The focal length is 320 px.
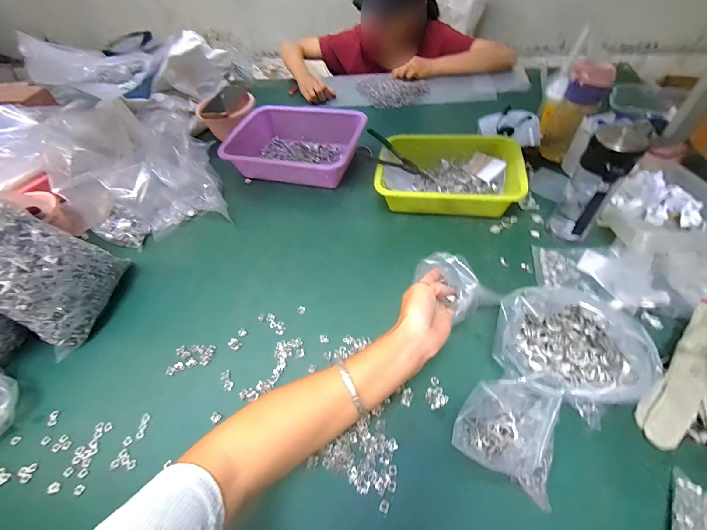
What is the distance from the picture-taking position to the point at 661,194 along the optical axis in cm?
54.3

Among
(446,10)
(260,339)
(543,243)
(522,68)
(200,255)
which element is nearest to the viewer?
(260,339)

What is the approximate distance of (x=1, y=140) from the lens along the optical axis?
72.3 cm

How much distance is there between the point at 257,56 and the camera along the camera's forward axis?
187.2 centimetres

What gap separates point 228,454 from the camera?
0.901 ft

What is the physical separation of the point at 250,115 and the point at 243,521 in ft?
2.642

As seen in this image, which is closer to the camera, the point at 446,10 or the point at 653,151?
the point at 653,151

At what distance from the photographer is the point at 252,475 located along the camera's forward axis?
0.276m

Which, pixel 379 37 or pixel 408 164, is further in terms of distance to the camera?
pixel 379 37

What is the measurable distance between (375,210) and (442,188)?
14.2 cm

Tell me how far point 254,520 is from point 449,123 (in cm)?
97.9

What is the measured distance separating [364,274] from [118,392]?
421 millimetres

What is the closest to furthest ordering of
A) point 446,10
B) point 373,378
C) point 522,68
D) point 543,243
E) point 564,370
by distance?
point 373,378
point 564,370
point 543,243
point 522,68
point 446,10

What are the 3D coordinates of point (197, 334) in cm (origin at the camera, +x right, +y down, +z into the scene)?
(-25.5, 11.3, 51.7)

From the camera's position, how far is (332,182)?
0.679m

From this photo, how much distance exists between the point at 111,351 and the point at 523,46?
6.845 ft

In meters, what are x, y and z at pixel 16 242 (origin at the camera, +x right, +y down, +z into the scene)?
(-0.463, -0.030, 0.437)

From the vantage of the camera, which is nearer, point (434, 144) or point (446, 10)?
point (434, 144)

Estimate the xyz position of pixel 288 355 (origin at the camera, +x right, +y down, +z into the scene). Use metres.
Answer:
(-0.097, 0.137, 0.478)

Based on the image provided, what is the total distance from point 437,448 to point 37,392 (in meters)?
0.595

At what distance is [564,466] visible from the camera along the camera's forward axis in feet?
1.189

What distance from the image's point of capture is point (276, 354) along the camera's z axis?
480mm

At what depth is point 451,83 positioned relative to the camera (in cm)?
93.5
